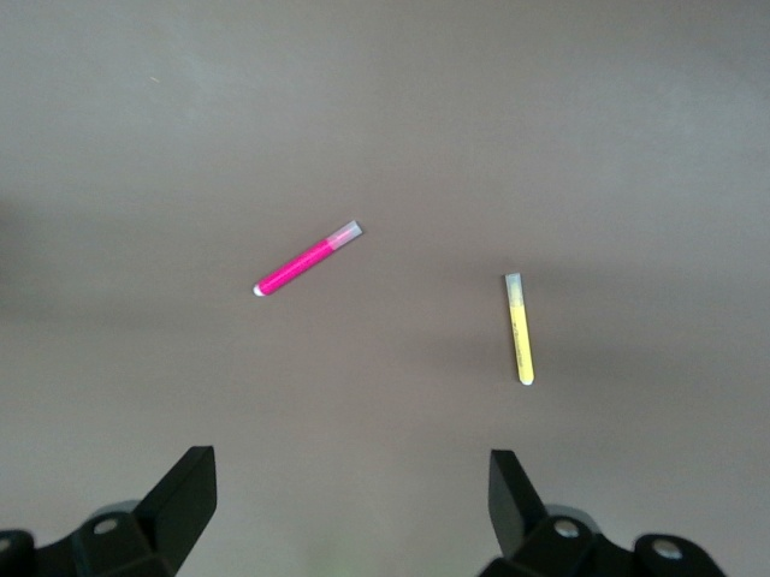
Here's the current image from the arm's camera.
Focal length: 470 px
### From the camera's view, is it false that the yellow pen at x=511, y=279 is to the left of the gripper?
yes

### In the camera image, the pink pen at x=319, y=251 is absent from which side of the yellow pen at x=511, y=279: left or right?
right

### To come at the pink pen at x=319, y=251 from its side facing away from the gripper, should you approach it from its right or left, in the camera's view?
left

